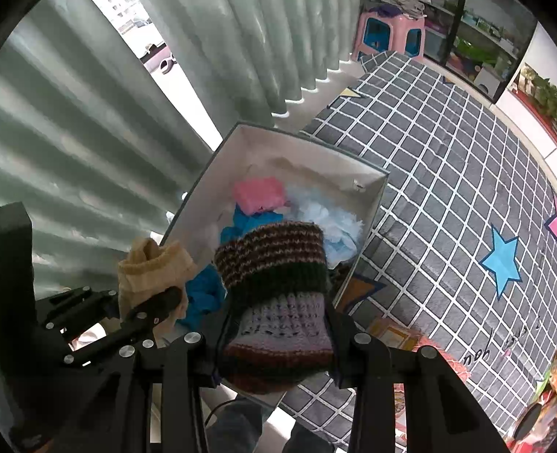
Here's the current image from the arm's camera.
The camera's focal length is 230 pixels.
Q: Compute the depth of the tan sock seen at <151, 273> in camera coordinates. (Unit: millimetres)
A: Roughly 135 millimetres from the viewpoint.
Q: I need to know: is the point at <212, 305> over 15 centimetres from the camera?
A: Yes
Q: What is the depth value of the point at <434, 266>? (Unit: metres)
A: It's roughly 0.272 metres from the lens.
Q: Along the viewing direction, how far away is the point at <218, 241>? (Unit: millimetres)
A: 331 millimetres, roughly.
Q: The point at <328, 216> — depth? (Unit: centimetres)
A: Depth: 20.8 centimetres.
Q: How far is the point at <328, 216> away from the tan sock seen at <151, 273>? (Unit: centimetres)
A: My estimate is 15.8 centimetres.
